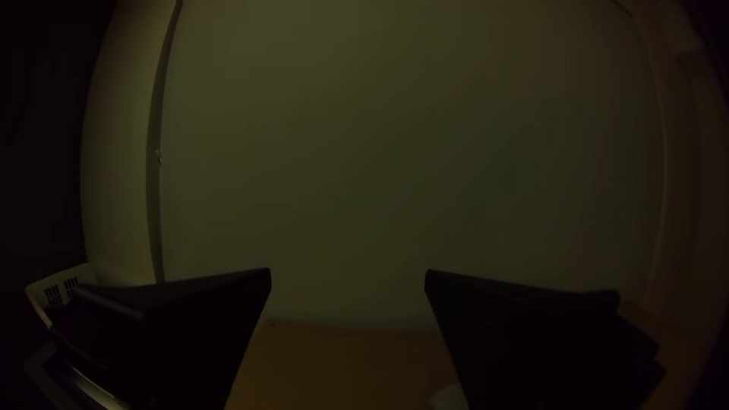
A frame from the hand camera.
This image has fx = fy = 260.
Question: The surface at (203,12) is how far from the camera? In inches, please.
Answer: Looks like 19.1 in.

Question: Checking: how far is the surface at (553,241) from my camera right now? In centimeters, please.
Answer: Maybe 52.6 cm.

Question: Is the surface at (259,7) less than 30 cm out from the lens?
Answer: No

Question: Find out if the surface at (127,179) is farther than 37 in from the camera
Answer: No

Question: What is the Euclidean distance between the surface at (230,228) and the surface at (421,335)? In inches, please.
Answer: It's about 19.9 in.

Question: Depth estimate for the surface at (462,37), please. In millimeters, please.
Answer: Its depth is about 462 mm.

